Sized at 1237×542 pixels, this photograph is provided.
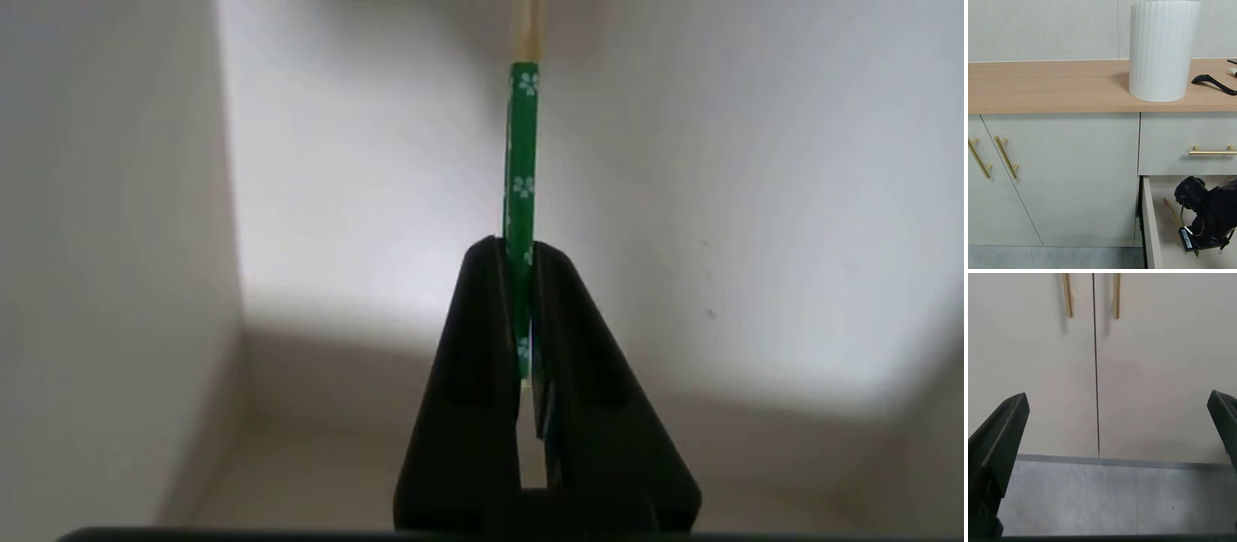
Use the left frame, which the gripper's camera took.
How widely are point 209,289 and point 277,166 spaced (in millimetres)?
55

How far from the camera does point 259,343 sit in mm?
232

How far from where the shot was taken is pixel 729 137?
170 mm

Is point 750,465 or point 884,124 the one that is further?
point 750,465

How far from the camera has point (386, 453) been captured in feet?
0.831

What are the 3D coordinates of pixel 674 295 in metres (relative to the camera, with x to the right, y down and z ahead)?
(0.083, 0.011, 0.207)

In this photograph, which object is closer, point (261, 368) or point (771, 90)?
point (771, 90)

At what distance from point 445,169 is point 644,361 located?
12.7 cm

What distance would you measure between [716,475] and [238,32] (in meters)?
0.305

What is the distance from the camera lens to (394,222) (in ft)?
0.646

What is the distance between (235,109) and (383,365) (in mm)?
127

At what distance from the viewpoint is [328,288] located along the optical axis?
216 millimetres

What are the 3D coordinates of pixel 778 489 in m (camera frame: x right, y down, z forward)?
(0.168, 0.123, 0.272)

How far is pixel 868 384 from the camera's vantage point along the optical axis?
0.225 meters

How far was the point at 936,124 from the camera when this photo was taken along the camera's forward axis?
0.532ft

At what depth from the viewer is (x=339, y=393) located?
24.8 cm

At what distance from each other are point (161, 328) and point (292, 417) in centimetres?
10.9

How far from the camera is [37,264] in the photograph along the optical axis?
11.1 cm

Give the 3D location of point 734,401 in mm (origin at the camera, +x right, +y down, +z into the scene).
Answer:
(124, 64, 237)

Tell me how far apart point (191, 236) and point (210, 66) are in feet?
0.185
